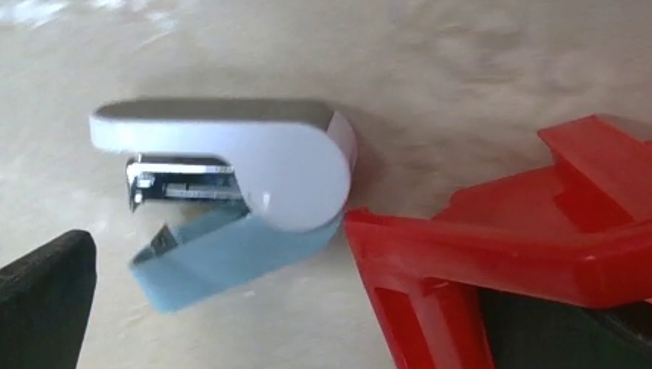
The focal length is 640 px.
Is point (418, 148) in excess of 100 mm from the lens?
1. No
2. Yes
2. Yes
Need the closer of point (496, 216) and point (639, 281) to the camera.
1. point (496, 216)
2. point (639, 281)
2. point (639, 281)
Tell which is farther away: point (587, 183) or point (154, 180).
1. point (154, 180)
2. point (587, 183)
1. point (154, 180)
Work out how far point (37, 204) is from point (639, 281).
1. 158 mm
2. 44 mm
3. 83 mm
1. 158 mm
